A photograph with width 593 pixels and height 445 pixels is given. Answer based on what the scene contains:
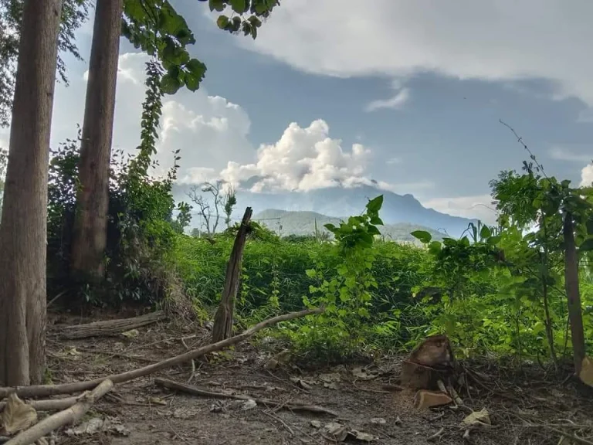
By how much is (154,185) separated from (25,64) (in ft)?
7.75

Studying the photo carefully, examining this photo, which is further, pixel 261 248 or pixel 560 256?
pixel 261 248

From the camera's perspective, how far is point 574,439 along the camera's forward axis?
1627 millimetres

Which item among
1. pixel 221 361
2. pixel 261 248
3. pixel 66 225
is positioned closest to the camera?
pixel 221 361

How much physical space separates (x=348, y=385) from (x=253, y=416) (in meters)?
0.69

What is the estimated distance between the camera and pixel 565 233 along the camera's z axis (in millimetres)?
2139

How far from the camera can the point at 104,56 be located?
3.87 meters

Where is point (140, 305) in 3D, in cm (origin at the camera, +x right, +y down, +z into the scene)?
(-148, 78, 398)

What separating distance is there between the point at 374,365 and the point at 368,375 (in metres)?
0.19

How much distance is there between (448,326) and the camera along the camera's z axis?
7.75 ft

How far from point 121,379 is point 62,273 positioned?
2.22 meters

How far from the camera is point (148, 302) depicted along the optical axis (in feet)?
13.2

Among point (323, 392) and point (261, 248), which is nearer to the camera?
point (323, 392)

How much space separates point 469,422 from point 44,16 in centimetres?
261

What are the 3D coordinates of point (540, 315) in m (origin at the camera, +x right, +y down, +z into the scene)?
(1.32, 0.50, 2.27)

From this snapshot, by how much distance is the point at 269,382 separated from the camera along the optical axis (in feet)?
8.05

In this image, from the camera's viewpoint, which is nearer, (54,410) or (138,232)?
(54,410)

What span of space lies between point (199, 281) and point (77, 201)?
1.57 m

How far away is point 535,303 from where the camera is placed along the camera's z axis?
2.23 m

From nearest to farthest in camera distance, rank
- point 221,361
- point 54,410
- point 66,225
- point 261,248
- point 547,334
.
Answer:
point 54,410, point 547,334, point 221,361, point 66,225, point 261,248

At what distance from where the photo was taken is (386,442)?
171 centimetres

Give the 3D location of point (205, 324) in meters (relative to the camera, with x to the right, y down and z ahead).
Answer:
(-0.86, 0.96, 3.97)

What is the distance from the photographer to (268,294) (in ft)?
15.5
